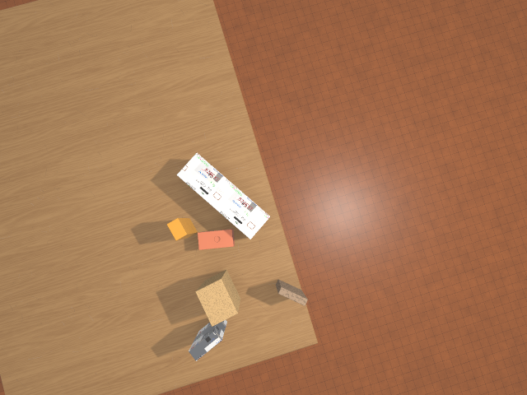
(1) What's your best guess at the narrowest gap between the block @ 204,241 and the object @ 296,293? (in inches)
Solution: 5.3
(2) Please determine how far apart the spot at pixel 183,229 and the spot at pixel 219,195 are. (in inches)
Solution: 4.2
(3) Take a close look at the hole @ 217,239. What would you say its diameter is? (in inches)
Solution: 0.6
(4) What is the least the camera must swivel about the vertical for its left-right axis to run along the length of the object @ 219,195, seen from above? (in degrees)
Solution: 41
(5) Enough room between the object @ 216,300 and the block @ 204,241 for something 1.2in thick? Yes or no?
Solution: Yes
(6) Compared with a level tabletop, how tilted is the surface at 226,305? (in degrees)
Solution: 0
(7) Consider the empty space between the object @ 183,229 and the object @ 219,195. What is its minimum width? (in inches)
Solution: 2.5
